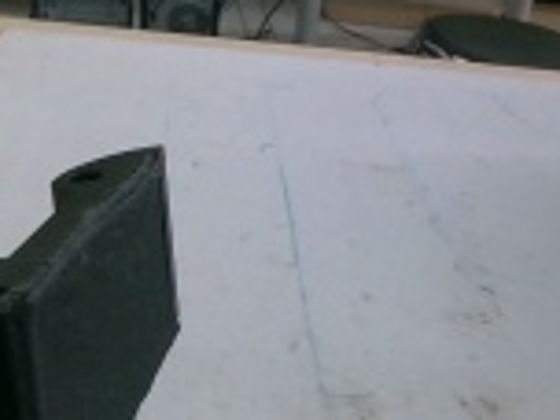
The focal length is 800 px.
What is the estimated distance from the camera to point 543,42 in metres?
1.339

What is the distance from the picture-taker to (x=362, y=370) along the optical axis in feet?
0.724

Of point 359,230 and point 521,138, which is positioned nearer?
point 359,230

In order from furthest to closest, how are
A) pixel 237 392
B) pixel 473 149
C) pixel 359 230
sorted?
pixel 473 149, pixel 359 230, pixel 237 392

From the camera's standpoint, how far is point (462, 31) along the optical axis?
1328mm

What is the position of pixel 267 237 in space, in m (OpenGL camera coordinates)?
(-0.004, -0.009, -0.277)

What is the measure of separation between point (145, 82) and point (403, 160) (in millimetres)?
130

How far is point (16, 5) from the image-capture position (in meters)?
2.438

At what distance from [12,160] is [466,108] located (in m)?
0.217

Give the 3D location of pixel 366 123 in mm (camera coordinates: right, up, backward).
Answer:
(41, 40, -369)

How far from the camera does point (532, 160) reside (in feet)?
1.158

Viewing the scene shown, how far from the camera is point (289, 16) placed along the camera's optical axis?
2.669 m

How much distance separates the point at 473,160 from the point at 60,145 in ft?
0.562

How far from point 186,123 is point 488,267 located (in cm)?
14.7

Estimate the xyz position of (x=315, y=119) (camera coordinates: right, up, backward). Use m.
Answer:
(0.017, 0.042, -0.368)

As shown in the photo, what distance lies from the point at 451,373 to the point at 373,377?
0.074 ft

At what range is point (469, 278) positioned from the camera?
0.265 meters

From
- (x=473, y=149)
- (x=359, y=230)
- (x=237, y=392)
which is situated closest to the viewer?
(x=237, y=392)

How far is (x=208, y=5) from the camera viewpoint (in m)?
1.728

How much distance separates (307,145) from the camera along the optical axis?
344 mm

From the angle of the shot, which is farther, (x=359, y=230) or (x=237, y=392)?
(x=359, y=230)

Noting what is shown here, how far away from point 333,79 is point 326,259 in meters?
0.171
